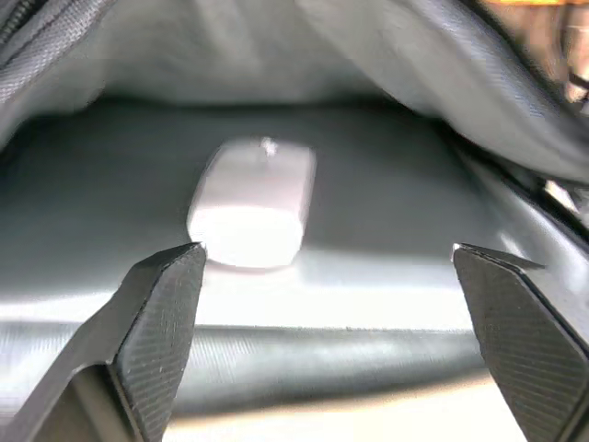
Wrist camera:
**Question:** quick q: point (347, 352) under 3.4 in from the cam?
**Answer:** no

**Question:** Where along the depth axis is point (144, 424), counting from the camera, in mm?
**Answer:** Point (144, 424) sits about 65 mm away.

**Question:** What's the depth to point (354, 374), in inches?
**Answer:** About 6.2 in.

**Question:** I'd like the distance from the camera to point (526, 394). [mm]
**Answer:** Estimated at 71 mm.

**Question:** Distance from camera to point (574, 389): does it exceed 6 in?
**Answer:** no

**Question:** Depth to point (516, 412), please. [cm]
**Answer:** 7.4 cm.

